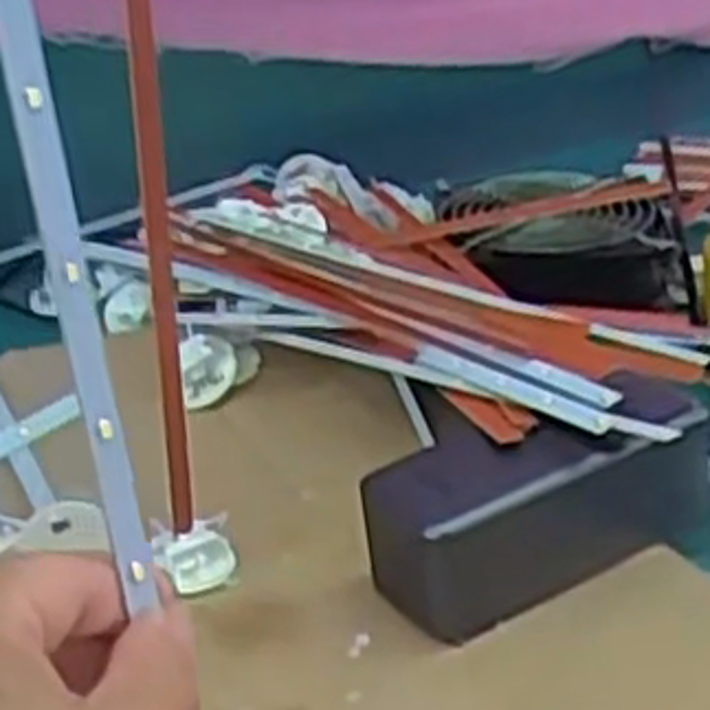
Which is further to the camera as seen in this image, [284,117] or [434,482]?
[284,117]

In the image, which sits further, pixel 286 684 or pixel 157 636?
pixel 286 684

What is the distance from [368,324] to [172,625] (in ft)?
1.24

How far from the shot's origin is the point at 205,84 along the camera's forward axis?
3.553ft

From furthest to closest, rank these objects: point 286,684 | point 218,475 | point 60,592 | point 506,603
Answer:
point 218,475 > point 506,603 > point 286,684 > point 60,592

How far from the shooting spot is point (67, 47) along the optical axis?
1022mm

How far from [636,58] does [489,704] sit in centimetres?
80.7

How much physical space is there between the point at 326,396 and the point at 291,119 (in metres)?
0.47

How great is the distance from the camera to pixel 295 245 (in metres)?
0.74

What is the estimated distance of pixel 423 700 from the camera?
0.51 meters

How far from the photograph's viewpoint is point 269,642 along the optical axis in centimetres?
54.4

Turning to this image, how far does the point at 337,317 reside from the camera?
68.5 centimetres

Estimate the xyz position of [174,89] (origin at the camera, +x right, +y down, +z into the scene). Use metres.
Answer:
(-0.131, -0.192, 1.081)

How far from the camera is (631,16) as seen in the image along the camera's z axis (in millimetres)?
1257

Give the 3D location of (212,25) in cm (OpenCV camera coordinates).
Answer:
(-10.9, -24.9, 113.4)

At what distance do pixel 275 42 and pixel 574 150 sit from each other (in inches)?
9.78

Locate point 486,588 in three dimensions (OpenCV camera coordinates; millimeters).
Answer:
(50, 88, 561)

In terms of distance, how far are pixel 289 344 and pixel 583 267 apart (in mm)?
170

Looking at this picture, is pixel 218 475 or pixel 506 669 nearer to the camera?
pixel 506 669

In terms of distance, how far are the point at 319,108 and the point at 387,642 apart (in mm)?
662

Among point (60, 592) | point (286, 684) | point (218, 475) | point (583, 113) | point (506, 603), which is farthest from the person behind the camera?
point (583, 113)

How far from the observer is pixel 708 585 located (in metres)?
0.56

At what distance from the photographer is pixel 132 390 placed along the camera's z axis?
722mm
